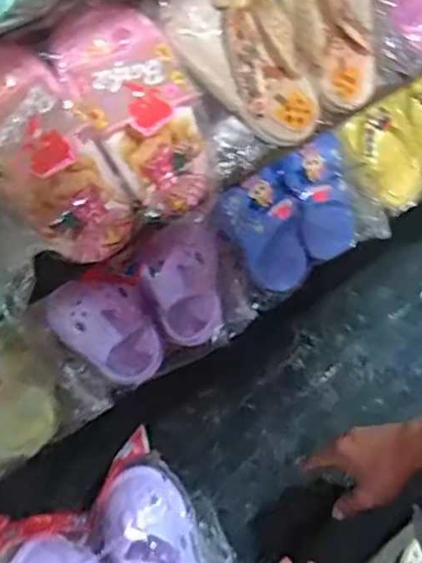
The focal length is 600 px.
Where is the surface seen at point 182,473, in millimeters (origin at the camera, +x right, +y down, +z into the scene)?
(-29, 234, 839)

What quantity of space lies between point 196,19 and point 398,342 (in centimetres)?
57.4

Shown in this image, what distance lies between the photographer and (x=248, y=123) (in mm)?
523

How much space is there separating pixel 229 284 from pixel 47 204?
10.10 inches

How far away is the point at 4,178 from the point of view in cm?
44.0

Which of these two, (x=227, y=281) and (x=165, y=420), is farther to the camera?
(x=165, y=420)

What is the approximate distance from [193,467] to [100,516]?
0.413 ft

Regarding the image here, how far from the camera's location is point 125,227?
51.0cm

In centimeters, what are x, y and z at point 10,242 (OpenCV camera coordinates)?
(-14.7, -3.3, 47.9)

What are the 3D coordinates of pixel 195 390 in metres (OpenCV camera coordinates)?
(-0.016, 0.138, 0.862)

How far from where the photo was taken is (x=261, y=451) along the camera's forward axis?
85.4 centimetres

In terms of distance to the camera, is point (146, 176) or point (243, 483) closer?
point (146, 176)

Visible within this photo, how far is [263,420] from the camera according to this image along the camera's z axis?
2.826 feet

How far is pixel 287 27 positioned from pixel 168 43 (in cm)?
9.9

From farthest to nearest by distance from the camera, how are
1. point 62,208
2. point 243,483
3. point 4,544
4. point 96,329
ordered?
point 243,483 > point 4,544 > point 96,329 > point 62,208

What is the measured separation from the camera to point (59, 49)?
0.44 metres

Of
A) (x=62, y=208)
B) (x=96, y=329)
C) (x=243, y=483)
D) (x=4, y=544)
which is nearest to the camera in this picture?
(x=62, y=208)

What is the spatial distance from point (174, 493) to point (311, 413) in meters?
0.20

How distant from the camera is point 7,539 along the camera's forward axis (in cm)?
76.0

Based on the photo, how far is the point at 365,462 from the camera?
2.114 feet

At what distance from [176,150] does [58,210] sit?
10.4 centimetres

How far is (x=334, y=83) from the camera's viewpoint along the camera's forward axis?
54.3cm

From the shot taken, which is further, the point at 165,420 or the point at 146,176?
the point at 165,420
